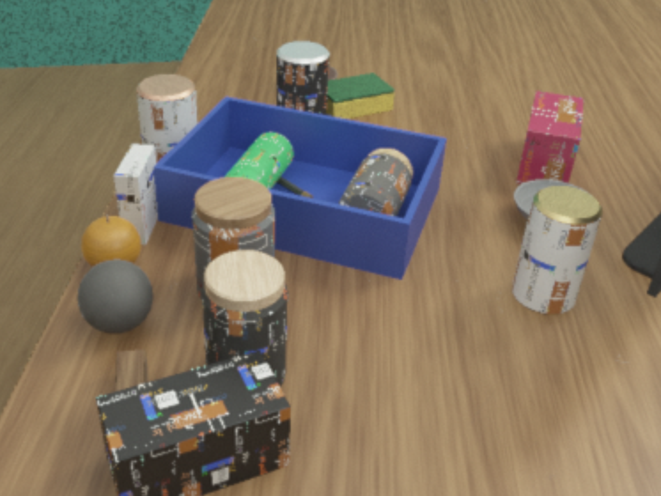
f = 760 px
Q: Could you check which is nearer to the camera, the sponge near (358, 96) or the jar near (380, 183)?
1: the jar
2: the sponge
A: 1
Q: Now determine: the box near (137, 190) or the spot at pixel (567, 119), which is farther from the camera?
1: the box near (137, 190)
2: the spot at pixel (567, 119)
A: 2
Q: Could you estimate how far the spot at pixel (316, 151) is from the camera?
1: 397.7 centimeters
2: 51.0 centimeters
3: 101.1 centimeters
4: 200.5 centimeters
A: 3
Q: how far the jar near (380, 183) from the box near (137, 190)
1: 15.6 centimeters
2: 9.0 centimeters
3: 27.1 centimeters
A: 3
Q: quick check: the spot at pixel (178, 149) or the spot at pixel (257, 87) closer to cam?
1: the spot at pixel (178, 149)
2: the spot at pixel (257, 87)
A: 1
